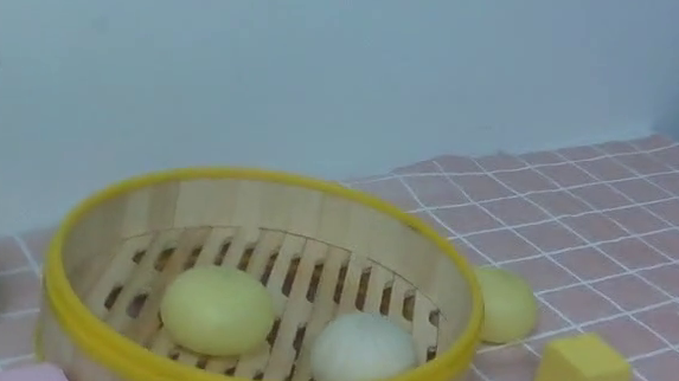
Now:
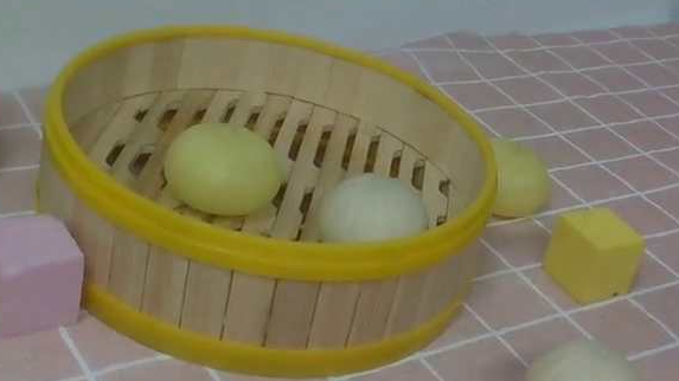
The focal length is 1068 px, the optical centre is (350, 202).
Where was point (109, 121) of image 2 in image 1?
[107, 264]
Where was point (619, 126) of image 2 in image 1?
[605, 245]
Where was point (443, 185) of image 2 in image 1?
[433, 315]
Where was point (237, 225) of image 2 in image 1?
[231, 365]
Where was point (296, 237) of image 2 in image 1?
[289, 376]
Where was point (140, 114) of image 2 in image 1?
[138, 255]
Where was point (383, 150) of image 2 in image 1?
[374, 282]
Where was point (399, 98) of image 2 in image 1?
[387, 230]
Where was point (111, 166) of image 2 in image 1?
[110, 310]
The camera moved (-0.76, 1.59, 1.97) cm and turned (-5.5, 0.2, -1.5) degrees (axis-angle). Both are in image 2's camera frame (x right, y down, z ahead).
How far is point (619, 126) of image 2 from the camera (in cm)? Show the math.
Same point in image 1: (605, 245)
Lens distortion: small
Without the rotation = (605, 245) rotated by (5.5, -0.2, 1.5) degrees = (601, 149)
Disparity in y = 149 − 126 = 23 px
Pixels from centre = 149 − 202 = -53 px
Depth = (focal length × move down − pixels from centre × move ahead) / disparity = (1068 × 1.59 − (-53) × 1.97) / 23 = (1698.12 − (-104.41)) / 23 = 1802.53 / 23 = 78.4 cm
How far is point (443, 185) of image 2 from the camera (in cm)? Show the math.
Same point in image 1: (433, 315)
Lens distortion: small
Without the rotation = (433, 315) rotated by (5.5, -0.2, 1.5) degrees = (427, 214)
Disparity in y = 214 − 185 = 29 px
Pixels from centre = 214 − 202 = 12 px
Depth = (focal length × move down − pixels from centre × move ahead) / disparity = (1068 × 1.59 − 12 × 1.97) / 29 = (1698.12 − 23.64) / 29 = 1674.48 / 29 = 57.7 cm
